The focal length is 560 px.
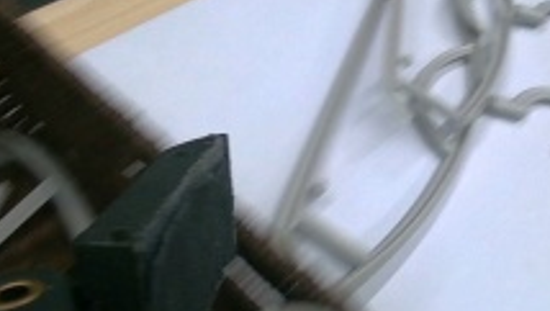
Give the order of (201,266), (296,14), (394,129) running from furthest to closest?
(296,14) > (394,129) > (201,266)

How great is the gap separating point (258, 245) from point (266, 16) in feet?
1.018

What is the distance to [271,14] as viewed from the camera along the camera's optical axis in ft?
1.521

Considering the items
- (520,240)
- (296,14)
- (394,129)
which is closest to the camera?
(520,240)

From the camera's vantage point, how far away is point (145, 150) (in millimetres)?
217

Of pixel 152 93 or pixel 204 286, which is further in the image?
pixel 152 93

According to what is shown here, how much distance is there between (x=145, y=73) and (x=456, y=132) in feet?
0.741

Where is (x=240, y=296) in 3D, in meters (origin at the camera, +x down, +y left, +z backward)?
(0.057, 0.013, -0.231)

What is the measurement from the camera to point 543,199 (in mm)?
337

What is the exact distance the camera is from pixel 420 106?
1.281 feet

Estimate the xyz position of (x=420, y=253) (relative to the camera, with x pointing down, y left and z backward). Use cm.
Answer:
(5.7, -8.4, -31.5)

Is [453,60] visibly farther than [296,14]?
No

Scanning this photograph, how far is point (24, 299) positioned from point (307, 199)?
0.280 metres

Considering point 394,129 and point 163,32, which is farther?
point 163,32

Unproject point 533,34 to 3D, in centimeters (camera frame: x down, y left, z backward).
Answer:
(-10.5, -22.3, -44.9)

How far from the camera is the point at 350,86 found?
16.08 inches

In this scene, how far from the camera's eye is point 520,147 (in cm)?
36.5

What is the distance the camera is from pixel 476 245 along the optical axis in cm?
31.7

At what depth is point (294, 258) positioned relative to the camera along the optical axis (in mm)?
181

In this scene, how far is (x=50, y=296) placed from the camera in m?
0.069

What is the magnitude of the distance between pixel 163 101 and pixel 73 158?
10.2 cm

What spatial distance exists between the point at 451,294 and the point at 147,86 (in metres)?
0.251

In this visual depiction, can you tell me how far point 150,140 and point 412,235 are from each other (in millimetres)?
173
